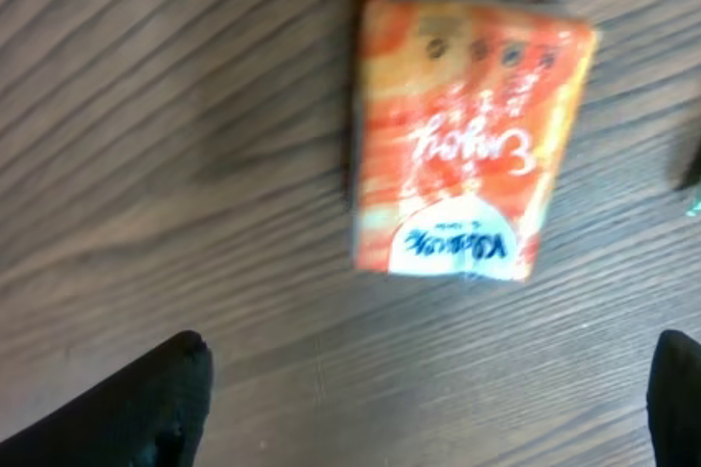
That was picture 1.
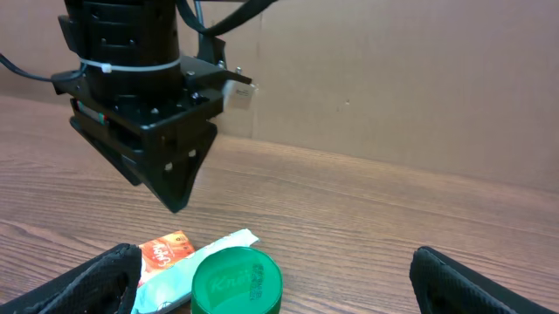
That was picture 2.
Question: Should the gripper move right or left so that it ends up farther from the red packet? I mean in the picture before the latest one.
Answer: Left.

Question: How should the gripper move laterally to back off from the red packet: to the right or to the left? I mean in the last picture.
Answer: Right.

